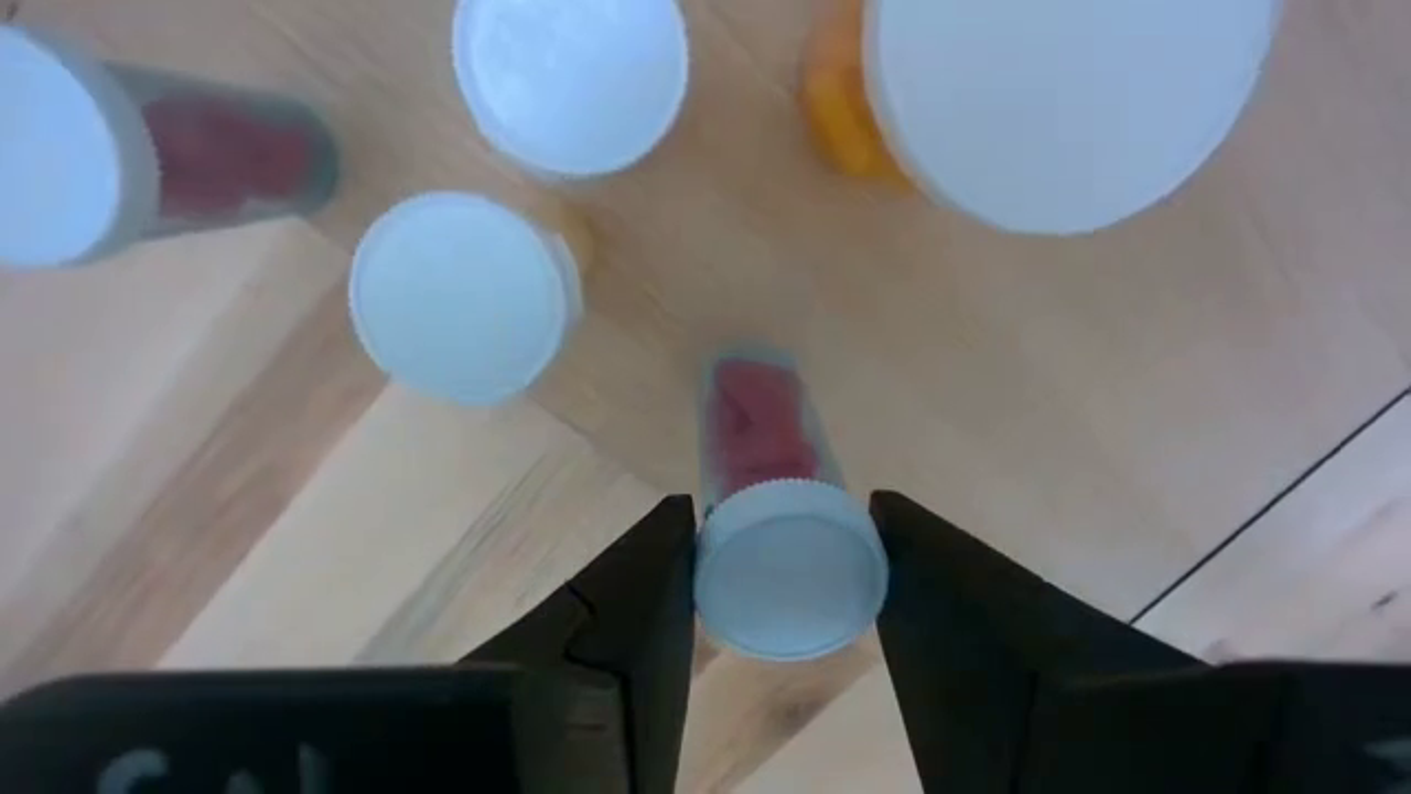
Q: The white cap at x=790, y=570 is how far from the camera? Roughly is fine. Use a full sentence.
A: The white cap at x=790, y=570 has a depth from the camera of 9 centimeters.
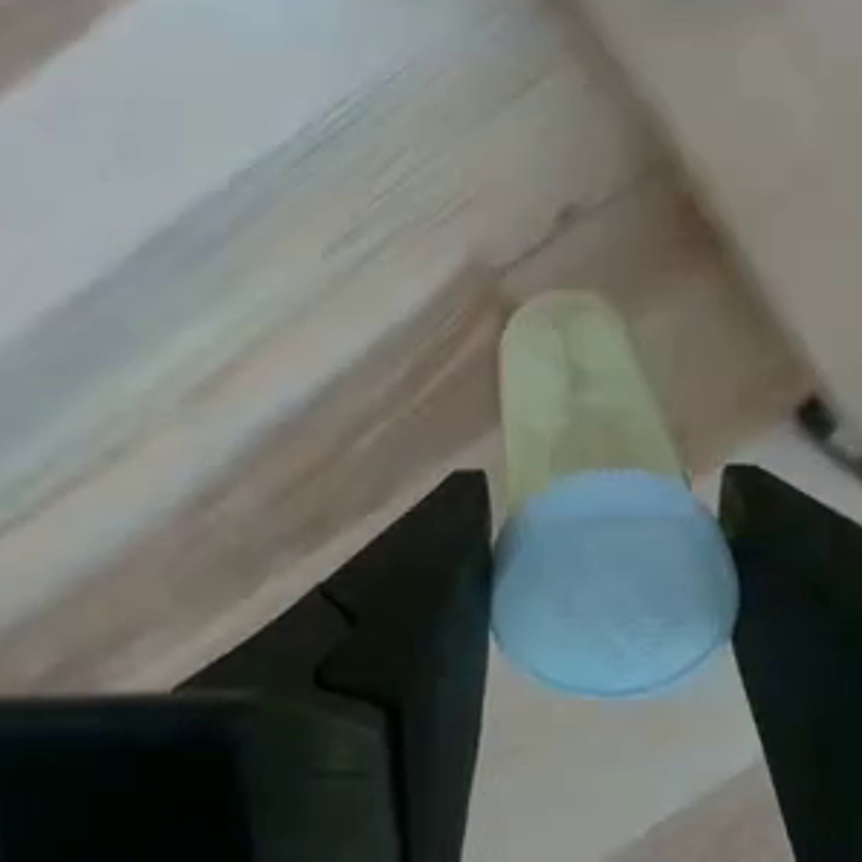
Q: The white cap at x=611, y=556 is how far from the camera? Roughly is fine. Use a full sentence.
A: The white cap at x=611, y=556 has a depth from the camera of 9 centimeters.
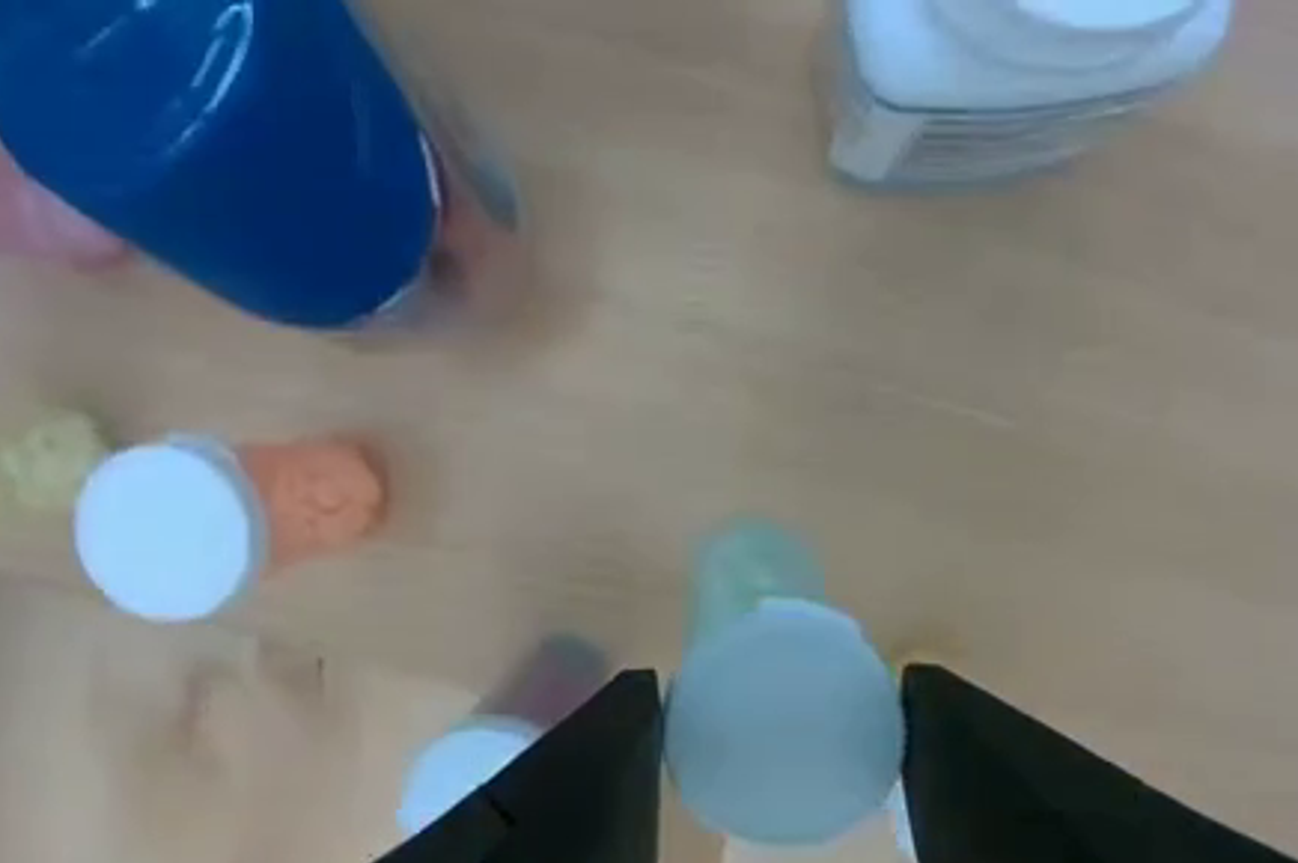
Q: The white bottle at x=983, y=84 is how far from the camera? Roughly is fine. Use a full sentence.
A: The white bottle at x=983, y=84 has a depth from the camera of 12 centimeters.
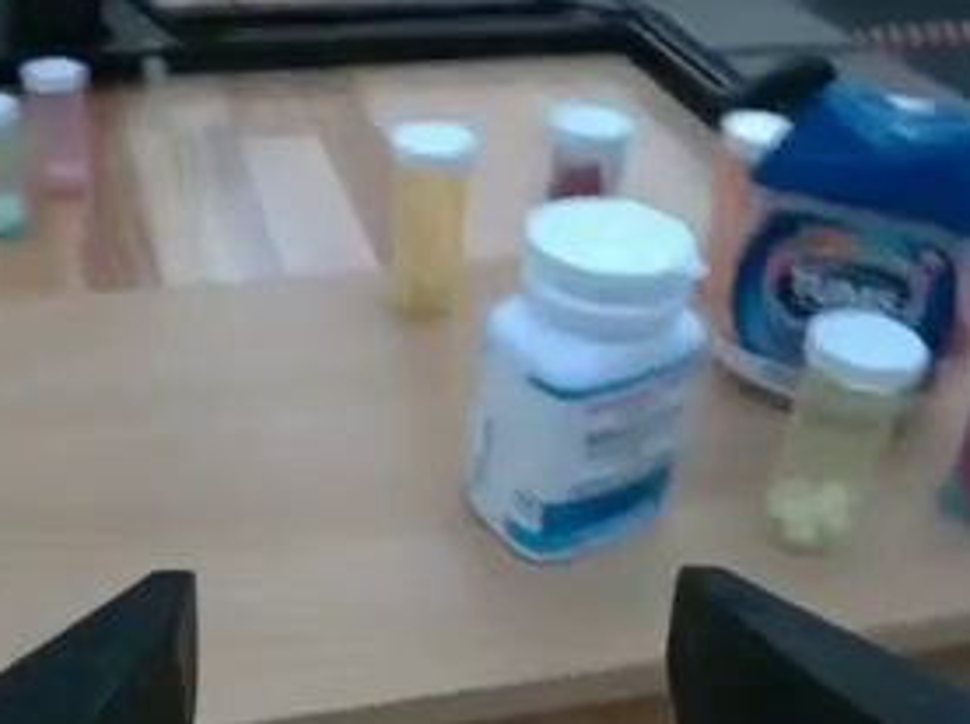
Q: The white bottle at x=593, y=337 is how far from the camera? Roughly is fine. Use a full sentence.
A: The white bottle at x=593, y=337 has a depth from the camera of 26 centimeters.
